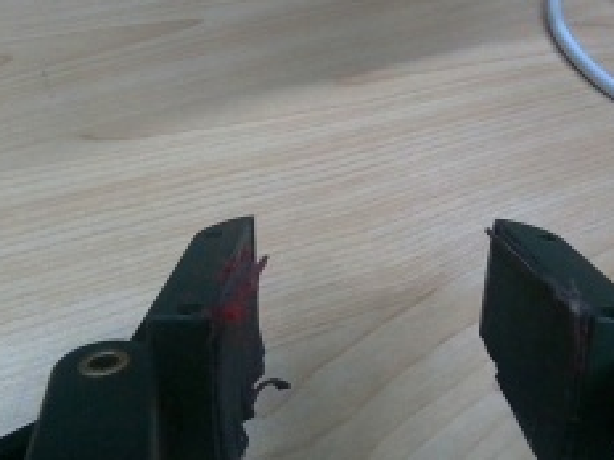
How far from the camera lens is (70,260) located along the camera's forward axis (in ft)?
0.526

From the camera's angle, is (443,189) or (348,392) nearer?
(348,392)

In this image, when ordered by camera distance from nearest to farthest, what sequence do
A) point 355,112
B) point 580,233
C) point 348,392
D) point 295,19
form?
point 348,392 < point 580,233 < point 355,112 < point 295,19

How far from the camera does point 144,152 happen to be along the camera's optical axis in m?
0.187

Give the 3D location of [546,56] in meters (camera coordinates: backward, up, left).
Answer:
(-0.234, 0.071, -0.098)

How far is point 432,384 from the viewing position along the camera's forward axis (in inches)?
5.67

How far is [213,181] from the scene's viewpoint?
18.1cm

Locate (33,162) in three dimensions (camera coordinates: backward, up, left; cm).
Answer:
(-18.2, 2.1, 8.5)

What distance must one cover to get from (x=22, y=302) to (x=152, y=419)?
0.350ft

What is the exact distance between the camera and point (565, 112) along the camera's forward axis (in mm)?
213

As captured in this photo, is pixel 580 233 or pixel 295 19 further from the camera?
pixel 295 19

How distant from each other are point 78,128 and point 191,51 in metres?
0.055

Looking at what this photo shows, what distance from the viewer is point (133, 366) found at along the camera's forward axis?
70 millimetres

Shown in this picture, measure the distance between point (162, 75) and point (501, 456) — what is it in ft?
0.546

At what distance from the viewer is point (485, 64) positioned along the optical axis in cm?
22.7

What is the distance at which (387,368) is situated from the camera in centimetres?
14.6

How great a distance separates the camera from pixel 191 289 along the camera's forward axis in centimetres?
8.1

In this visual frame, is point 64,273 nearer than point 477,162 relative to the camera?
Yes

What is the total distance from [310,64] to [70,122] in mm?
89

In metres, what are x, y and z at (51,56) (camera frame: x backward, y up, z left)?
(-0.214, 0.063, 0.093)

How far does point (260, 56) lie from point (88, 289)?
0.113 m

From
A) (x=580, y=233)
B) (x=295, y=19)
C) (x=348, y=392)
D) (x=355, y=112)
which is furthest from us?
(x=295, y=19)

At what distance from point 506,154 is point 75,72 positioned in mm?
155
